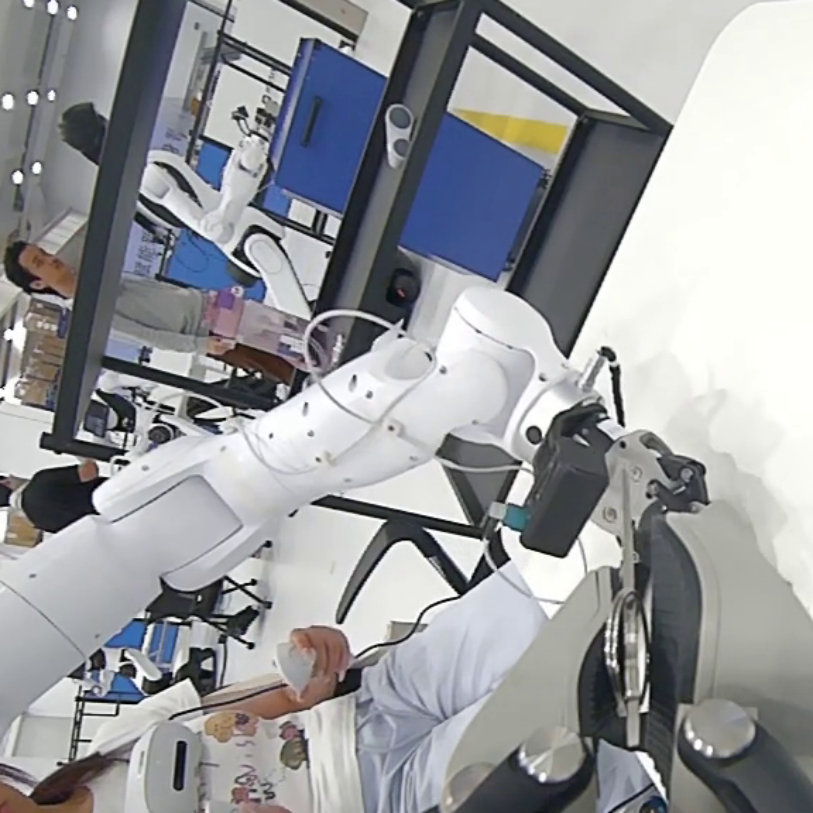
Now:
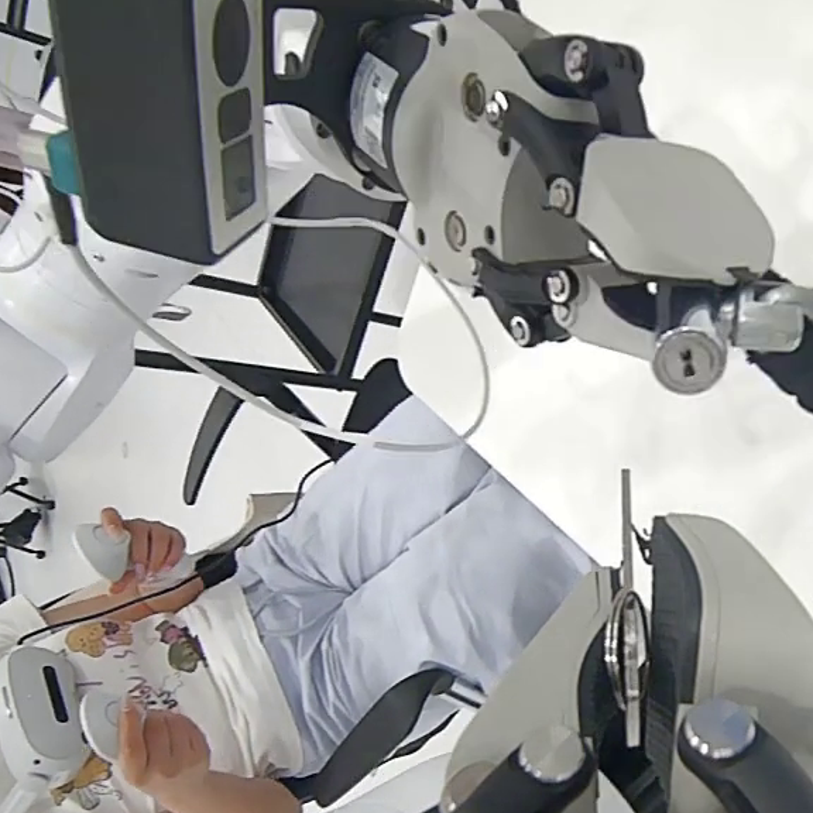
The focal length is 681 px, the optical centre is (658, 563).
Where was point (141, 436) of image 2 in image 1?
[350, 557]
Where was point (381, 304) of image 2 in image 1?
hidden
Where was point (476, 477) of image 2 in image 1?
hidden
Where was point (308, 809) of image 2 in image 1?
out of view
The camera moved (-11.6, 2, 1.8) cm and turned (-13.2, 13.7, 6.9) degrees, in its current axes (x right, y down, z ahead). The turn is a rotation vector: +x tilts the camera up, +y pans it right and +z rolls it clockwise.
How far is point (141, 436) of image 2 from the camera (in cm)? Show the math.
Match in image 1: (350, 557)
Lens distortion: too large to triangulate
Depth ~ 269.3 cm
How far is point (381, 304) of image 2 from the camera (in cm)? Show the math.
Match in image 1: hidden, so can't triangulate
Depth ~ 161.8 cm
